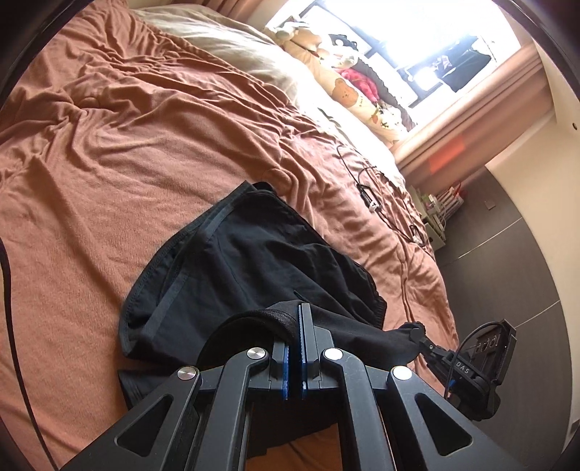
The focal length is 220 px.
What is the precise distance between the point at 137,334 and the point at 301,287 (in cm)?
20.1

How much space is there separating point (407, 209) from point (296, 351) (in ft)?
2.77

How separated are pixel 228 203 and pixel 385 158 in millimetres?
970

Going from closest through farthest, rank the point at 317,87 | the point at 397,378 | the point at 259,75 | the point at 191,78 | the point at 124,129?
the point at 397,378 < the point at 124,129 < the point at 191,78 < the point at 259,75 < the point at 317,87

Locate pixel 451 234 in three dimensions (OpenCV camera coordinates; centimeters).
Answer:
(131.0, -13.5, 147.8)

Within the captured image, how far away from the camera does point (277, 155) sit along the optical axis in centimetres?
39.4

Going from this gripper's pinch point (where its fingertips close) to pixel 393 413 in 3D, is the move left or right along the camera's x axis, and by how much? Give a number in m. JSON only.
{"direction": "right", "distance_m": 0.034}

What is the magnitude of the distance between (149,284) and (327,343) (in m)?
0.18

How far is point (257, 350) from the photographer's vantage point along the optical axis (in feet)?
0.27

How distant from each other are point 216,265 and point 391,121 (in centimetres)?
159.9

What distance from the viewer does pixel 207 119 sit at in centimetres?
32.0

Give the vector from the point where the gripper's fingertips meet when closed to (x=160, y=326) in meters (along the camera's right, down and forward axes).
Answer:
(-0.106, 0.026, 0.019)

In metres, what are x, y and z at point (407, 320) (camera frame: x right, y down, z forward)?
(0.275, 0.164, 0.454)

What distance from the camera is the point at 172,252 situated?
21.5 centimetres

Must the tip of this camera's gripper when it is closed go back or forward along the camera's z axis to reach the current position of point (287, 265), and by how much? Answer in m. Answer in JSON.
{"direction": "forward", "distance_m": 0.162}

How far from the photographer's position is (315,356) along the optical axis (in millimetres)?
78

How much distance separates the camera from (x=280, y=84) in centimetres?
57.6

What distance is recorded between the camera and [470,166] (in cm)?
130.0

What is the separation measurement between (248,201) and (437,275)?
65.9 cm

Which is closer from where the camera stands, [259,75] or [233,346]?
[233,346]

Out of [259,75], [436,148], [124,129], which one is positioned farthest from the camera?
[436,148]

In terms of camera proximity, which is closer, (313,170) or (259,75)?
(313,170)

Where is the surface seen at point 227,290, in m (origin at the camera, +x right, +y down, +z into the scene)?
(-0.065, 0.040, 0.219)

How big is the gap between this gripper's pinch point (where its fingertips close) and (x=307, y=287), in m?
0.16

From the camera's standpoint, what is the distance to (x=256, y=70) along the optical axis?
52.6 cm

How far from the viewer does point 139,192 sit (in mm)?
219

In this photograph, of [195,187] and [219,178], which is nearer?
[195,187]
